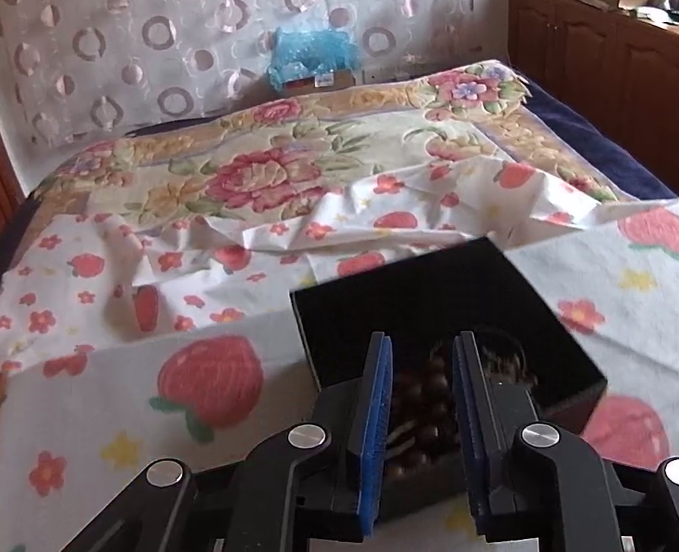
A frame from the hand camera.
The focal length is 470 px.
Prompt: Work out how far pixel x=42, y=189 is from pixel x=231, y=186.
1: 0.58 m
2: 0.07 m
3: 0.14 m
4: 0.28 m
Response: 1

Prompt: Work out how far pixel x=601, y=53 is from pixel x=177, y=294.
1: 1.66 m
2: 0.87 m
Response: 1

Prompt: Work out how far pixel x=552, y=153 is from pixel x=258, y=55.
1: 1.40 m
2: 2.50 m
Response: 1

